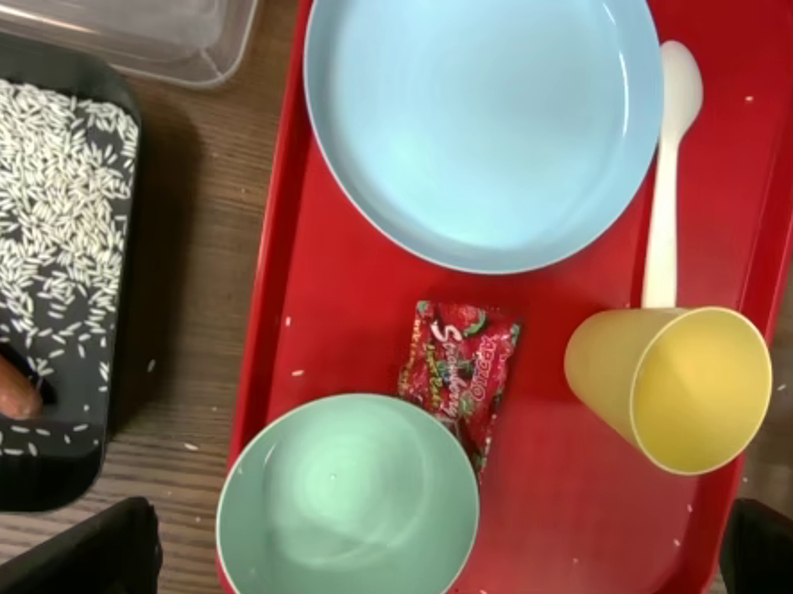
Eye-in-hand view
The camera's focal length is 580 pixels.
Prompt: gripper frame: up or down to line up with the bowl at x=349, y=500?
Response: Down

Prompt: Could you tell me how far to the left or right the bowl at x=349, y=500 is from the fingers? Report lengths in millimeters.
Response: Left by 50 mm

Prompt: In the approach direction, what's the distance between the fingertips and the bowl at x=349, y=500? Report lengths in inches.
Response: About 6.5 in

